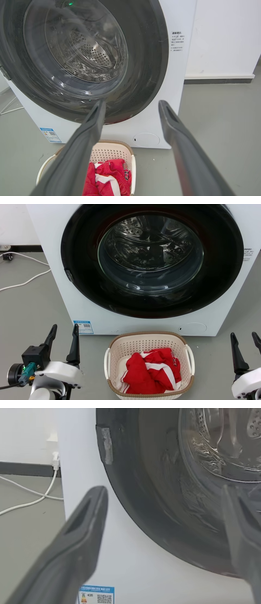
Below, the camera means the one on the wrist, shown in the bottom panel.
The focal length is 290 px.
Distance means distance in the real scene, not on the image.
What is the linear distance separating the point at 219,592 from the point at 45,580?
1.759 feet

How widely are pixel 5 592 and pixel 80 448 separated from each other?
502 millimetres

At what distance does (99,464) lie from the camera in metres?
0.403

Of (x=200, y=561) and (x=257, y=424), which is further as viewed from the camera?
(x=200, y=561)

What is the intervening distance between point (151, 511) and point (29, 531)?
2.050ft

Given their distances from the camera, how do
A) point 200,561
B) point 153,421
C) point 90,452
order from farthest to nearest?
point 200,561 > point 90,452 > point 153,421

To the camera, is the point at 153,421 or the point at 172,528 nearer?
the point at 153,421

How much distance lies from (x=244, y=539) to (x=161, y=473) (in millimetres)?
309

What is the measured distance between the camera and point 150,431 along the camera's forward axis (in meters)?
0.352

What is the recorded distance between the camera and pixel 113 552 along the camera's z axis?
1.665 ft

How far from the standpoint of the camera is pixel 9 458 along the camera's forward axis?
1150 millimetres

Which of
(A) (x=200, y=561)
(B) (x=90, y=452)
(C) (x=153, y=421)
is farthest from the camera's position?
(A) (x=200, y=561)

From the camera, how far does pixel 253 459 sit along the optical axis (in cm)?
42.3

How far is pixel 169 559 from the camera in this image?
507mm

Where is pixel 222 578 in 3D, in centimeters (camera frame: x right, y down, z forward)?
(16.7, 13.3, 52.7)

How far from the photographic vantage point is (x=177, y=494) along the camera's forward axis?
1.317ft

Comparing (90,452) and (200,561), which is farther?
(200,561)

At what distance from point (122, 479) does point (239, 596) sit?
353 mm

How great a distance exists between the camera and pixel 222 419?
390 mm

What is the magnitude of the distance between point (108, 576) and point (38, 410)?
711mm

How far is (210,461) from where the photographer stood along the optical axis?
413 millimetres

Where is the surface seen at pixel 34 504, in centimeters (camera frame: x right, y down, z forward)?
(-32.4, -1.0, 104.9)

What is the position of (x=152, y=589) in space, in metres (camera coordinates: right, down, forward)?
(0.043, 0.155, 0.562)
